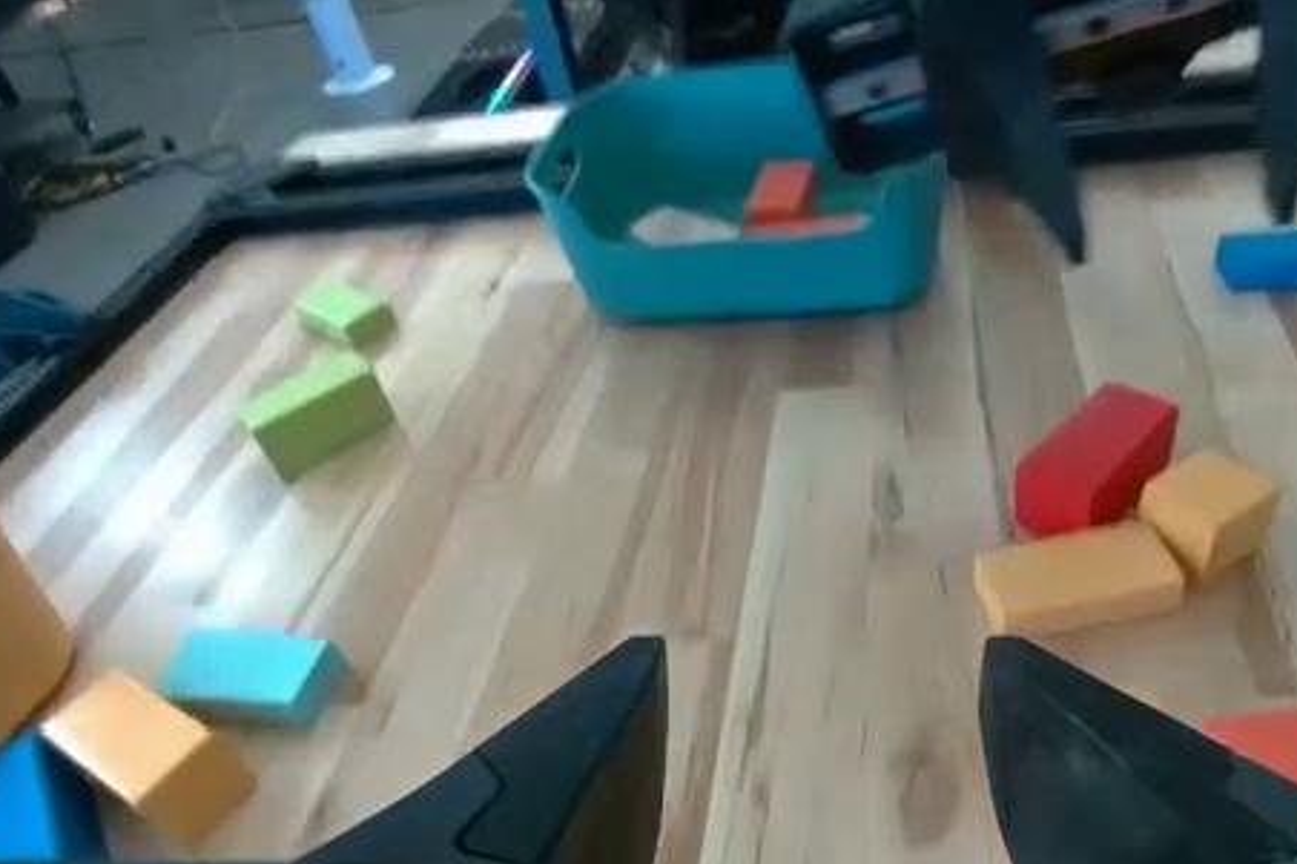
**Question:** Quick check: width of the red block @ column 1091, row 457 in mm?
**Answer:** The width of the red block @ column 1091, row 457 is 38 mm.

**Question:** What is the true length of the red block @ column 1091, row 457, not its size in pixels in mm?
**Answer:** The true length of the red block @ column 1091, row 457, not its pixel size, is 71 mm.

